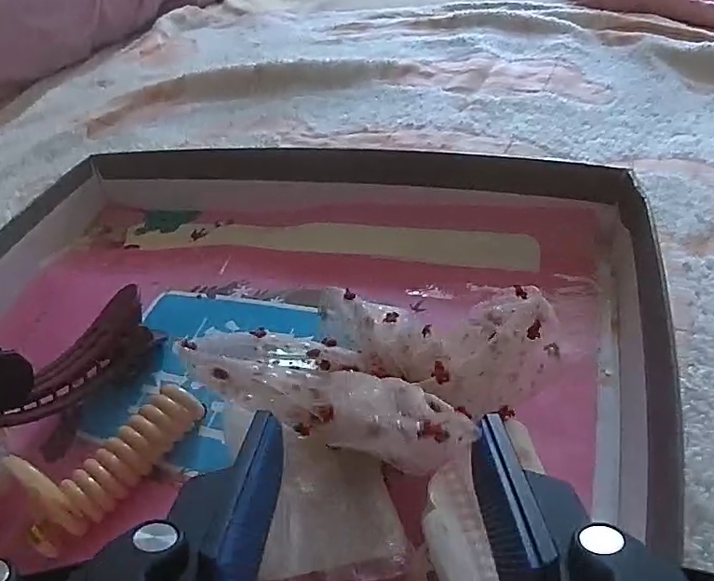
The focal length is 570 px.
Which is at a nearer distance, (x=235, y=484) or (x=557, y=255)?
(x=235, y=484)

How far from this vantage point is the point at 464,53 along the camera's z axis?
1.491 ft

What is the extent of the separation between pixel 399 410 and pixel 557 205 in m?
0.15

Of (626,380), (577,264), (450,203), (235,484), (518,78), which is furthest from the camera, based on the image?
(518,78)

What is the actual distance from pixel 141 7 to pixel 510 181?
0.72 metres

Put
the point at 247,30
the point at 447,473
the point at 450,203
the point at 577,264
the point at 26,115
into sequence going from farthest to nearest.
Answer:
the point at 247,30, the point at 26,115, the point at 450,203, the point at 577,264, the point at 447,473

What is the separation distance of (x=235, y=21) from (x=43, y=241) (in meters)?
0.51

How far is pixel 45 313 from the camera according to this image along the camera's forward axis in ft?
0.84

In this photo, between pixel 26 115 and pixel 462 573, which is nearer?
pixel 462 573

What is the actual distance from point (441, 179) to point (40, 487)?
20.8 cm

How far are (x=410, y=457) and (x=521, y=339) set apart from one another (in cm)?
4.5

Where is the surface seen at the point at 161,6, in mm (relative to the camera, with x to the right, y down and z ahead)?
(-306, -437, 772)

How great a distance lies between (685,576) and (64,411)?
21.5 cm

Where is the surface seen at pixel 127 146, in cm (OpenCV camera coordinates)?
(-18.4, -11.4, 42.1)

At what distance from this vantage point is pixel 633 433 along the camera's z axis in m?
0.16

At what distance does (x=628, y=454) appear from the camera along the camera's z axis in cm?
15.3

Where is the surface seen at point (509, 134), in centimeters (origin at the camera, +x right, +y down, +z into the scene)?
(9.5, -9.8, 34.0)

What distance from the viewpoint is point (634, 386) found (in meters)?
0.17

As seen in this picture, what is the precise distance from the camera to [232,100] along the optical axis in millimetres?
453

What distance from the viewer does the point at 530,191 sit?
9.67 inches

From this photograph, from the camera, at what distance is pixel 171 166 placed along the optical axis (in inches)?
11.94

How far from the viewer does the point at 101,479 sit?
0.16 m

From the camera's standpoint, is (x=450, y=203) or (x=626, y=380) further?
(x=450, y=203)
